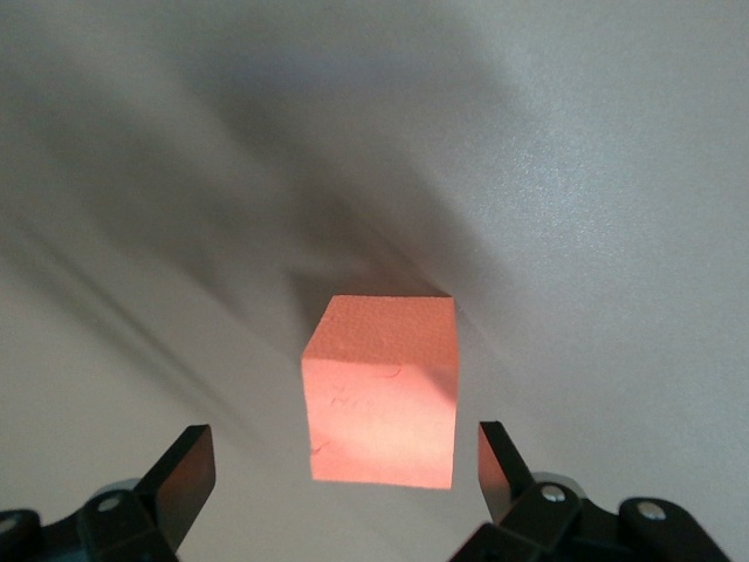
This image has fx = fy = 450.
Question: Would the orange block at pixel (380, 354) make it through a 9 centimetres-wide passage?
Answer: yes

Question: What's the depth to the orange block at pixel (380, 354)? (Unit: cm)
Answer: 18 centimetres

